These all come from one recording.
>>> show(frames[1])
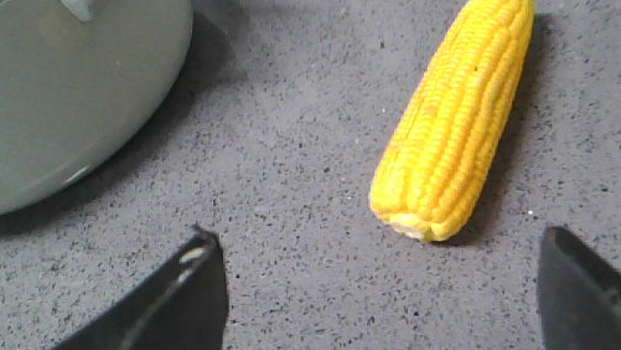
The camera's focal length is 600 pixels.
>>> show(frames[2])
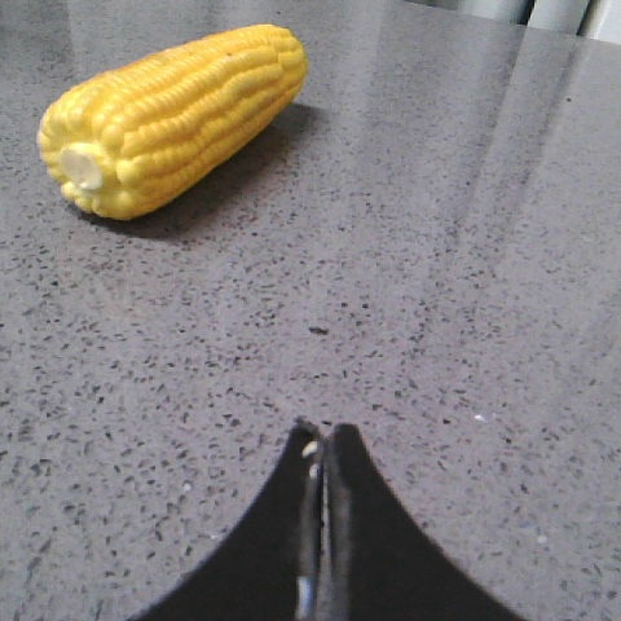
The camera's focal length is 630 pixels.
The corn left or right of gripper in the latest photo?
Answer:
left
